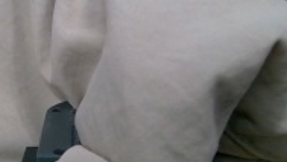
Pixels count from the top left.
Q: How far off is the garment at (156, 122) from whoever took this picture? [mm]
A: The camera is 69 mm from the garment at (156, 122).
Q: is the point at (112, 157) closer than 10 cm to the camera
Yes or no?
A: yes
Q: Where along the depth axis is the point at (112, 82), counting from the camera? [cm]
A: I'd estimate 7.8 cm.
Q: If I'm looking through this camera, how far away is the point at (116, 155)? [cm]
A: Depth: 7.5 cm.
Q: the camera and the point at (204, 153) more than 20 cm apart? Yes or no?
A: no
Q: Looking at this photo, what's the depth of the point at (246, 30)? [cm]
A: 7.5 cm, roughly.
